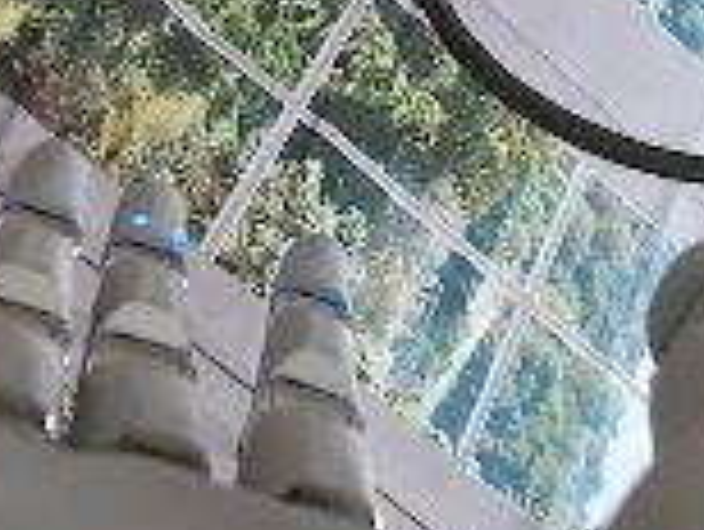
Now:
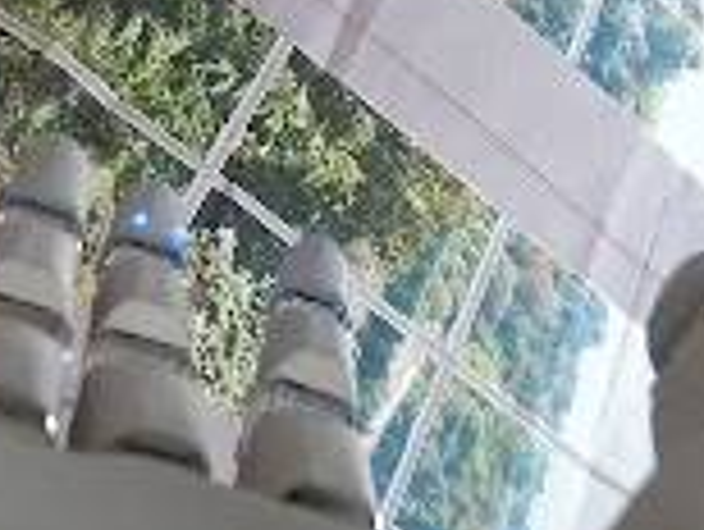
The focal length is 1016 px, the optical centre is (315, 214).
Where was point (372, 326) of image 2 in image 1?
[453, 265]
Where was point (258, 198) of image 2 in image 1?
[344, 132]
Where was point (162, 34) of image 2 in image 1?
out of view
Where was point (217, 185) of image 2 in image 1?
[303, 117]
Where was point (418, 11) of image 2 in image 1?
out of view
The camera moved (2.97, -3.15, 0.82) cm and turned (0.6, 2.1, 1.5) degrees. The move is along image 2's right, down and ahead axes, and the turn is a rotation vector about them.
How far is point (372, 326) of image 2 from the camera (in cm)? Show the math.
Same point in image 1: (453, 265)
Lens distortion: small, but non-square pixels can throw off triangulation
Depth by eye ≈ 65.9 cm
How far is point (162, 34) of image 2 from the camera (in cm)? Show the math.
Same point in image 1: out of view, so can't triangulate
Depth by eye ≈ 65.3 cm
